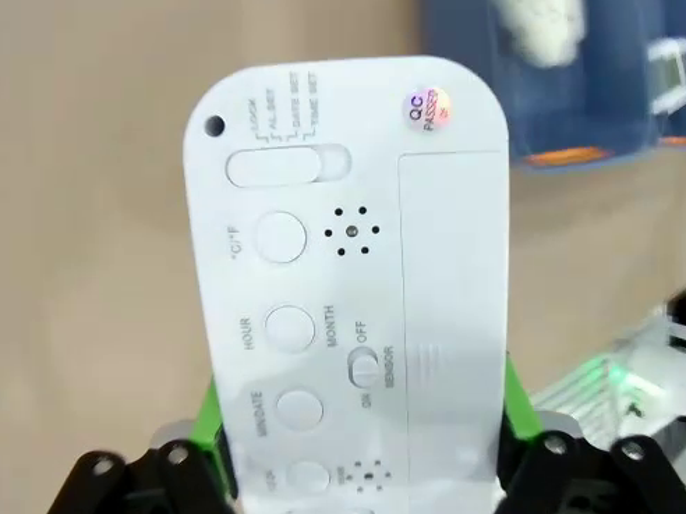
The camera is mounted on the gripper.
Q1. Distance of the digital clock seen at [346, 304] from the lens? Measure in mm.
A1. 104 mm

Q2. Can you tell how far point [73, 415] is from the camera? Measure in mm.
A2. 285 mm

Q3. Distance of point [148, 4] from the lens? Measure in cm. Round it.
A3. 26 cm

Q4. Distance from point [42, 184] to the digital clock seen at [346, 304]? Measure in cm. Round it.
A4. 24 cm

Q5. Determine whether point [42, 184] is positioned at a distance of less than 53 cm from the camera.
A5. yes

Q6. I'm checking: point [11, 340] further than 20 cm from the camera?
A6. yes

